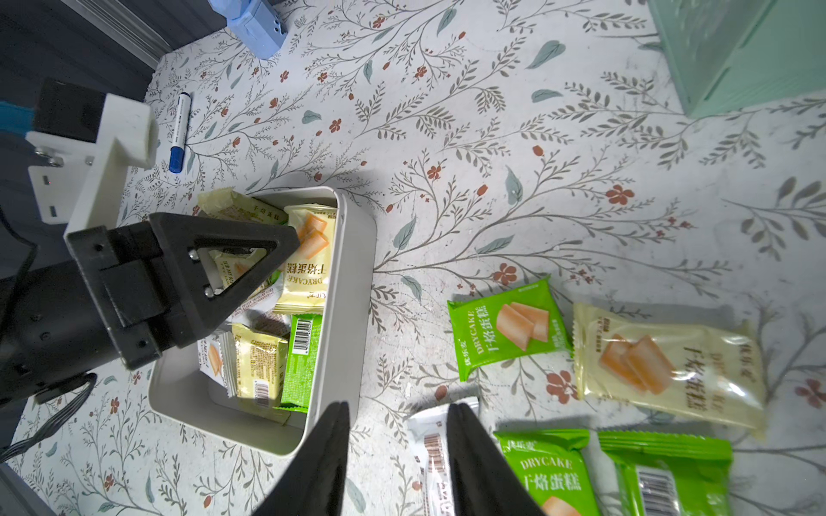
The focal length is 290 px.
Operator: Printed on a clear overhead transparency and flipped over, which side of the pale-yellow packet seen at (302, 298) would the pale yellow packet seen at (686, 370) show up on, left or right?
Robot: left
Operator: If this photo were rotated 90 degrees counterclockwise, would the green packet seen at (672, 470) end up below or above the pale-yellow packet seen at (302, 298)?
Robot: above
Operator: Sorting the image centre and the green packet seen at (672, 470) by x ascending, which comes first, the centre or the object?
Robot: the centre
